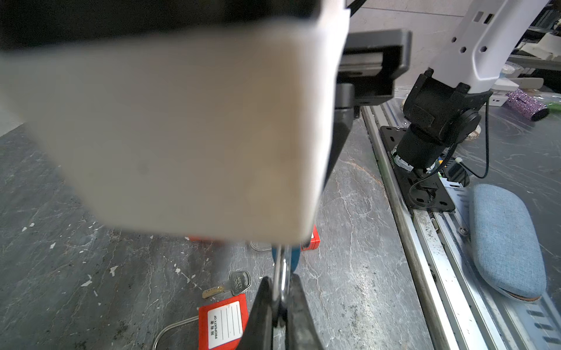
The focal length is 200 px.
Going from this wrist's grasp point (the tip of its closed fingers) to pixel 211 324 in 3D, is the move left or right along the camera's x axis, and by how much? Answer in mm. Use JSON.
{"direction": "left", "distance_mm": 64}

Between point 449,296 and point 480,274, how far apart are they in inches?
2.22

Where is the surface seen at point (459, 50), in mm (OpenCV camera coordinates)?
(221, -133, 241)

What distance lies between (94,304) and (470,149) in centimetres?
63.4

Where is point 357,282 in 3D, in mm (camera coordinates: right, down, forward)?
(91, 130, 233)

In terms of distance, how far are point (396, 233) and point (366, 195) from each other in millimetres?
64

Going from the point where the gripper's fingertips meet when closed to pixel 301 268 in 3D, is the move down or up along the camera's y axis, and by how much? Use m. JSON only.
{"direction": "down", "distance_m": 0.066}

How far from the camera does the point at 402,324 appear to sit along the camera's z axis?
211 mm

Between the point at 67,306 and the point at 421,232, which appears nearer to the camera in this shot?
the point at 67,306

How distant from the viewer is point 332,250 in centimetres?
25.5

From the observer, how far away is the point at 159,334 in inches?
7.46

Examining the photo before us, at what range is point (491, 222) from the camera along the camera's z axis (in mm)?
260

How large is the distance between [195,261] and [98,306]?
9.7 centimetres

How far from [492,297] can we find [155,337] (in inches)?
14.59

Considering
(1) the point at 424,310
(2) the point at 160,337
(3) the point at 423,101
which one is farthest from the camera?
(3) the point at 423,101

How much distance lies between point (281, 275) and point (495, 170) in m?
0.487

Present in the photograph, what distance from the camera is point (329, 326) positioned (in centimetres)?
20.5

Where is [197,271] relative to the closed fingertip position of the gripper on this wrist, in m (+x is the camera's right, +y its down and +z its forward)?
(-0.096, 0.065, 0.135)

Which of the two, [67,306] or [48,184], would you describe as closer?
[67,306]

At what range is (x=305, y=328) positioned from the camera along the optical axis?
2.46 inches

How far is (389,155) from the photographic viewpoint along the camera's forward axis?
14.54 inches

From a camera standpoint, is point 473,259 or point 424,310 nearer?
point 424,310

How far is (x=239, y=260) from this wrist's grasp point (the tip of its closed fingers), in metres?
0.163

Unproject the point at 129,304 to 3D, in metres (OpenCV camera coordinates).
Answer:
(-0.158, 0.136, 0.206)

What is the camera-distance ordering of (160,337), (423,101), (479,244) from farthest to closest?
(423,101) > (479,244) > (160,337)

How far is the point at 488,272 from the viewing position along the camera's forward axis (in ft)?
0.743

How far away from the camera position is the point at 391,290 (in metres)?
0.231
